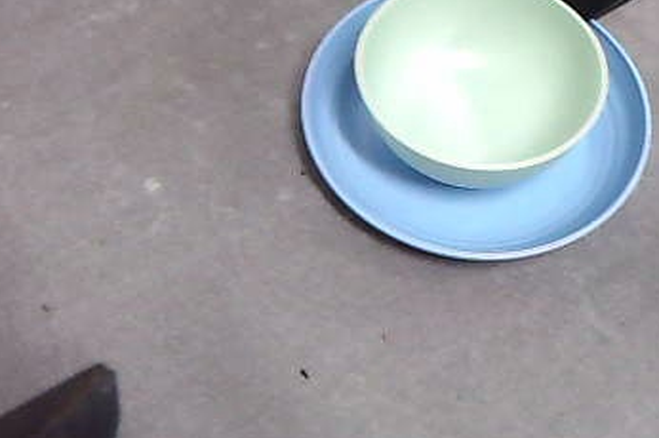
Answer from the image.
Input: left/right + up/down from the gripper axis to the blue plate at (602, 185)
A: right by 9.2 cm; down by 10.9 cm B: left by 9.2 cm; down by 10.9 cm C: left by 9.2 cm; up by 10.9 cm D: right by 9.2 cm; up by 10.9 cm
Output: A: right by 9.2 cm; down by 10.9 cm
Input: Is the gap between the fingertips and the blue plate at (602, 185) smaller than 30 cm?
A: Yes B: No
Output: B: No
